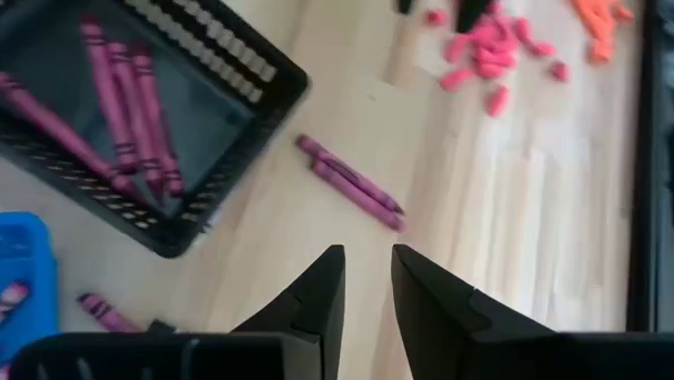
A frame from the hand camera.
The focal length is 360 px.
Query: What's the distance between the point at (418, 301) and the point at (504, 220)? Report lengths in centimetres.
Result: 25.4 centimetres
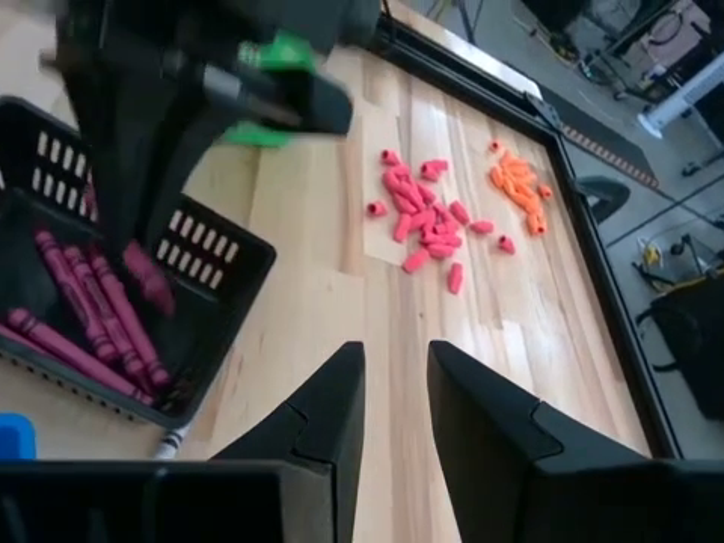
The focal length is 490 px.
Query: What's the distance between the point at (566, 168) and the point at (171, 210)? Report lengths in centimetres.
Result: 56.7 centimetres
